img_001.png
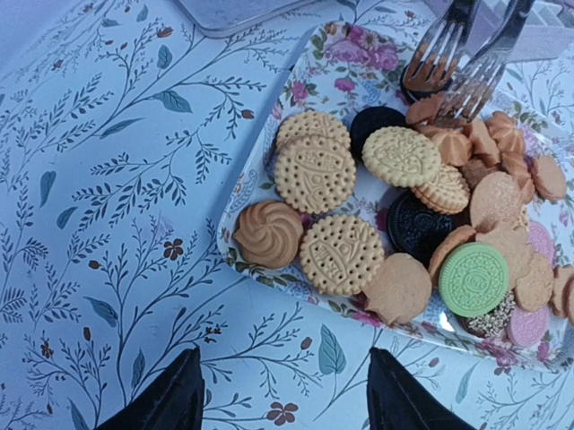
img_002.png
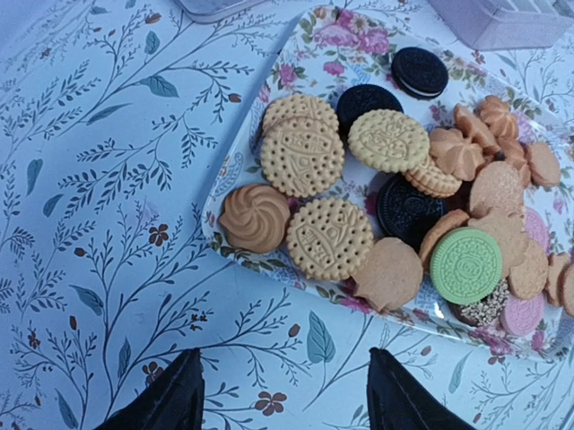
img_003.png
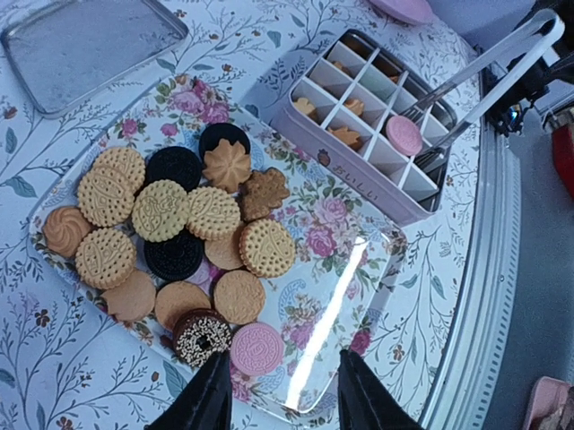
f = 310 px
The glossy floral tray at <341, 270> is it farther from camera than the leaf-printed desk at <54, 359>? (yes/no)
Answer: Yes
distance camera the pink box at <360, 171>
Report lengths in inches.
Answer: Around 10.5 inches
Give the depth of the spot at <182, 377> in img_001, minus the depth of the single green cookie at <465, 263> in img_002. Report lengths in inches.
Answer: -2.9 inches
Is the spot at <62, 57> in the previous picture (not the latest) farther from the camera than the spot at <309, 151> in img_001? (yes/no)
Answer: Yes
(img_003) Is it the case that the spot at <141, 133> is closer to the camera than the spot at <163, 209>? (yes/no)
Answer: No
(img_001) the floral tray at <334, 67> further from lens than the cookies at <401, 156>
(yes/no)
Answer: Yes
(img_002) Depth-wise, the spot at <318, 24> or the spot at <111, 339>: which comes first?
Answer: The spot at <111, 339>
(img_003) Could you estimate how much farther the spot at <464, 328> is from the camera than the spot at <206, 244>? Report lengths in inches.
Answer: Around 3.2 inches
